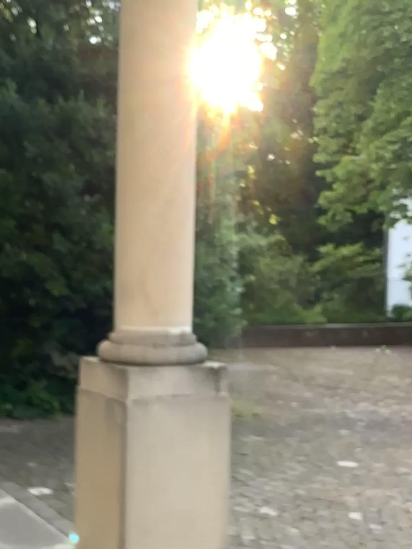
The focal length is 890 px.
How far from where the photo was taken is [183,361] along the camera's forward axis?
3041mm

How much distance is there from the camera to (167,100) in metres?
3.04

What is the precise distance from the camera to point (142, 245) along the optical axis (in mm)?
3039

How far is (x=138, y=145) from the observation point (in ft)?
9.95

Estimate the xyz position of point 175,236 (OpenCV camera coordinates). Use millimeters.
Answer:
(-105, -129, 3070)

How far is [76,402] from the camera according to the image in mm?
3116

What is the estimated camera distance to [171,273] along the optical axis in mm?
3074

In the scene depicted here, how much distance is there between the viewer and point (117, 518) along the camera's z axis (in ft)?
9.67

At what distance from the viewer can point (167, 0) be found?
9.94 feet

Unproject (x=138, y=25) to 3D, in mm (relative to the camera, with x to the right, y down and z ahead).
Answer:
(-231, -844, 3048)

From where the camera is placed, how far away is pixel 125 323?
3083mm
